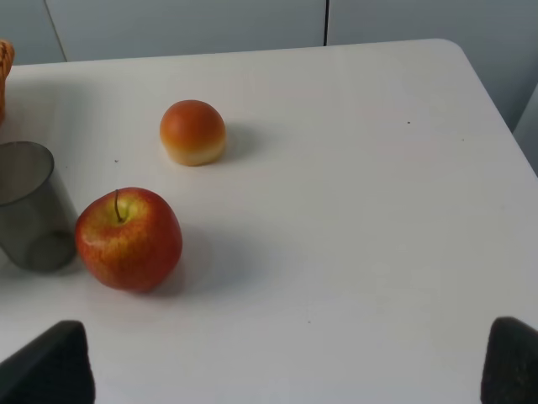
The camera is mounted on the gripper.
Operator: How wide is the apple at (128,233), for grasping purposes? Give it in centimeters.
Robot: 7.6
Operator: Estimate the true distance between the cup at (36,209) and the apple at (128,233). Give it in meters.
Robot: 0.072
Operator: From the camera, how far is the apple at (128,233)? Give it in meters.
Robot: 0.377
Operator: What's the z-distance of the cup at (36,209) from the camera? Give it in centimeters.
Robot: 38.3
